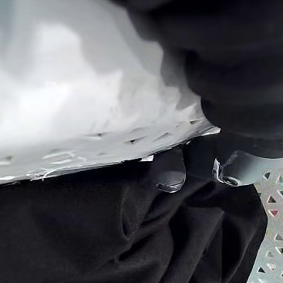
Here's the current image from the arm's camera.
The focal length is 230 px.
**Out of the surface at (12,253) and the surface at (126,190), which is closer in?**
surface at (12,253)

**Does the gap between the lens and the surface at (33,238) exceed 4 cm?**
Yep

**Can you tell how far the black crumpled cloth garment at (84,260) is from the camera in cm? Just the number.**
8.7

